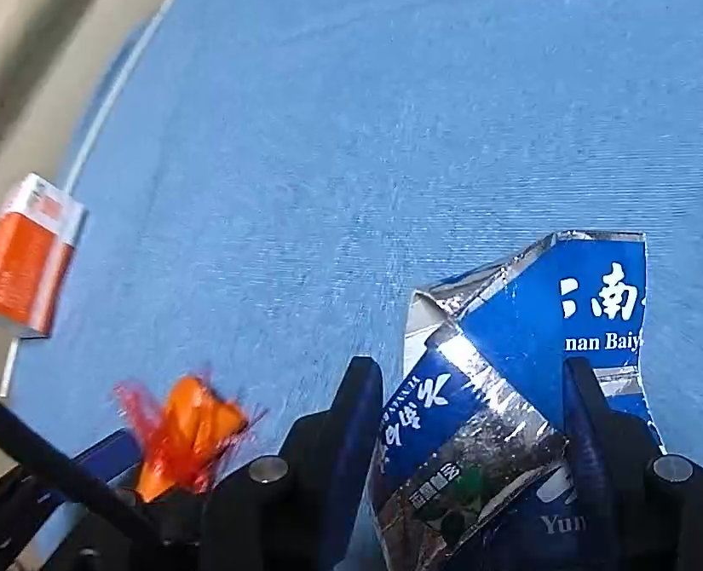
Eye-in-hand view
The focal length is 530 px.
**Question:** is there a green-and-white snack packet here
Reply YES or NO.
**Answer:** NO

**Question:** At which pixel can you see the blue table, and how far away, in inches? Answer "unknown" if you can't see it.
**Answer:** 583,57, 7.7 inches

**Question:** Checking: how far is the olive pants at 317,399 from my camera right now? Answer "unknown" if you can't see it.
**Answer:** unknown

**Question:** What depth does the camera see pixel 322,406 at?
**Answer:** 8.2 inches or so.

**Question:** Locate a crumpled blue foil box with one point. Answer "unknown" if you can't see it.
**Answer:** 523,398

